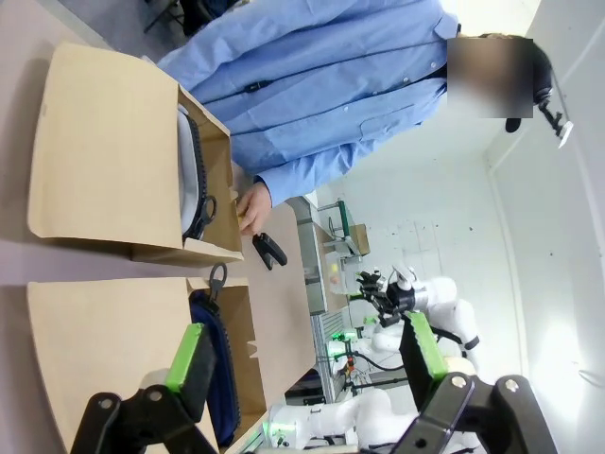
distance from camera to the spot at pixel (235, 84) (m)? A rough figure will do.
Maybe 0.7 m.

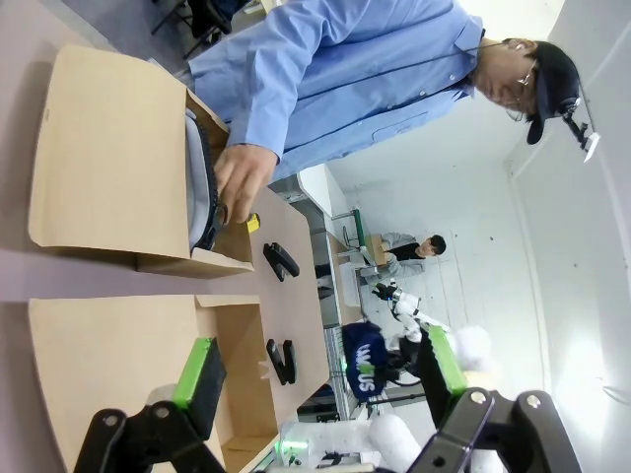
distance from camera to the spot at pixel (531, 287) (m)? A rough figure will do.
Maybe 3.4 m.

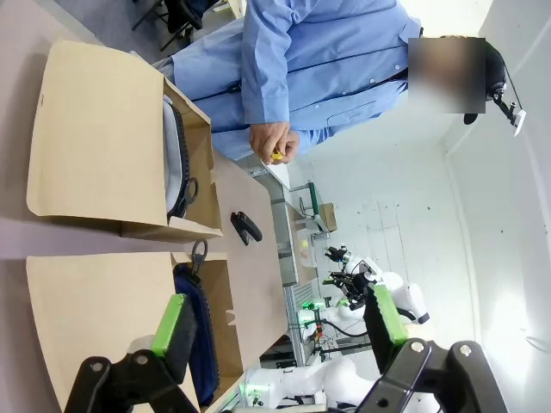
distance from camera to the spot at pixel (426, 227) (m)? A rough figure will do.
Maybe 3.6 m.

